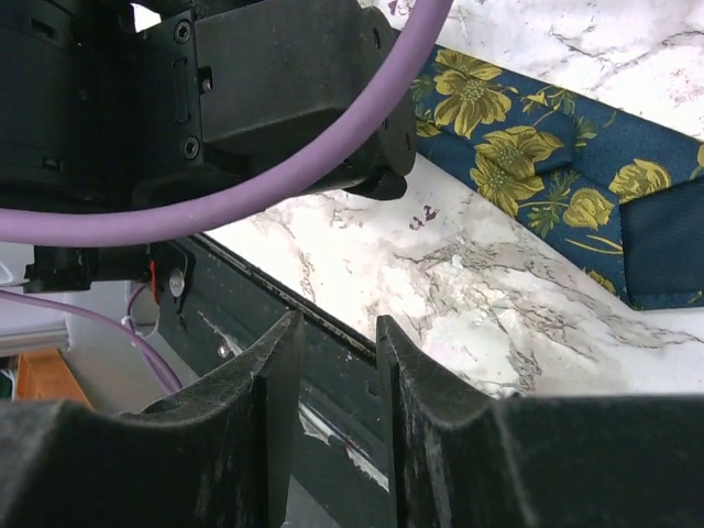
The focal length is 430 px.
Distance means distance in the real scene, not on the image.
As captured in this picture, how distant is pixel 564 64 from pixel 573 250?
3.56 inches

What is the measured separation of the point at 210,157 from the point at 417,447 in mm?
107

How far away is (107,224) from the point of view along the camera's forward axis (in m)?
0.093

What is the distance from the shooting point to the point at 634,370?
19.1 centimetres

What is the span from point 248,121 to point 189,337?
373 millimetres

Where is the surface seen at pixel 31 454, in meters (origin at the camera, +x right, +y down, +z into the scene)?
(-0.025, 0.014, 0.032)

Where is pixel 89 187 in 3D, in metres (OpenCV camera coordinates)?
(-0.075, -0.022, 0.120)

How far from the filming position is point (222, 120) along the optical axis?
126 millimetres

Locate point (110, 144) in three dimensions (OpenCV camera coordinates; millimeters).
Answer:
(-77, -39, 134)

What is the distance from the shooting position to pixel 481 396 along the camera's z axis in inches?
3.09

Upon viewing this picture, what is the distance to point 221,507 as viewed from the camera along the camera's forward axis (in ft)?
0.224

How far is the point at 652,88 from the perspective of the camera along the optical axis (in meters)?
0.184

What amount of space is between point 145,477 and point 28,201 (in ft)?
0.318

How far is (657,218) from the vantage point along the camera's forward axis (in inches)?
7.23

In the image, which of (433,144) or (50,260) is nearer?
(433,144)

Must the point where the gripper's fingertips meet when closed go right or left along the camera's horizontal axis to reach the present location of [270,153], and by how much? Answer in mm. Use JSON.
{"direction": "left", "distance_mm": 22}

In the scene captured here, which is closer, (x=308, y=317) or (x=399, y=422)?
(x=399, y=422)

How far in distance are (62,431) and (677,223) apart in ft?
0.713

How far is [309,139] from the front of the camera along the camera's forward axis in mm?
131

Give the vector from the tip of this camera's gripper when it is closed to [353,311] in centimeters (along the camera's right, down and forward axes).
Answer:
(0.4, 1.2, 15.2)

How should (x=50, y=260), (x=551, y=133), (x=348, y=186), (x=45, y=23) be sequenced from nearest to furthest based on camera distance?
(x=45, y=23)
(x=348, y=186)
(x=551, y=133)
(x=50, y=260)

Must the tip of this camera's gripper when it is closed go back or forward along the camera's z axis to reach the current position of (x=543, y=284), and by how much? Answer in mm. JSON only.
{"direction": "forward", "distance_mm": 67}

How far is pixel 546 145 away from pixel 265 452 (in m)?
0.186

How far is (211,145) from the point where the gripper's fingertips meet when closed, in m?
0.070

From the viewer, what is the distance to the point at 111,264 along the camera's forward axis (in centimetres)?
45.9

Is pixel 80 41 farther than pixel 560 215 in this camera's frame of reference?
No

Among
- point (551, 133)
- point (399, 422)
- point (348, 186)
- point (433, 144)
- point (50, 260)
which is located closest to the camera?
point (399, 422)
